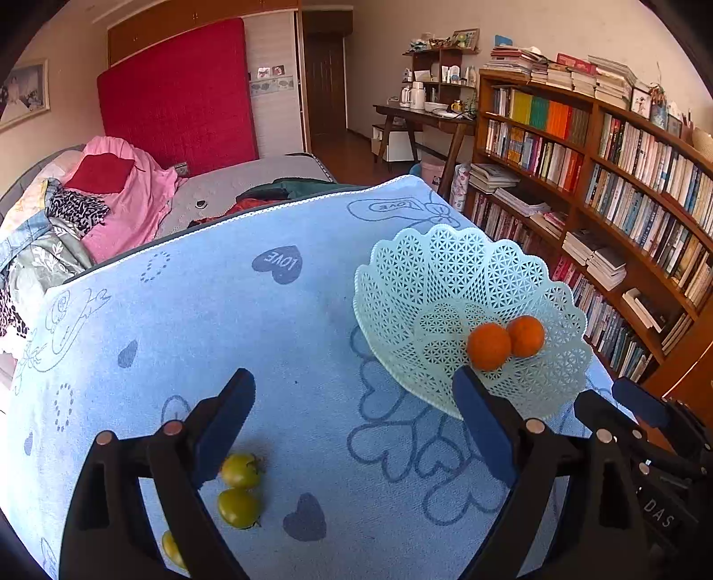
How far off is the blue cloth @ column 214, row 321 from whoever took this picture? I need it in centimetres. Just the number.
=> 26.3
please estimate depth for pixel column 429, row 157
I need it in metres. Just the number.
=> 2.228
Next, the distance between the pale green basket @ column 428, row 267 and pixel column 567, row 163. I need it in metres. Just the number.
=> 1.322
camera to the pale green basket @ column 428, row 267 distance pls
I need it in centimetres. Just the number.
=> 27.9
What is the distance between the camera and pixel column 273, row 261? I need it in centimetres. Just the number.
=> 32.9
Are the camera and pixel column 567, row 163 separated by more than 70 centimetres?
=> yes
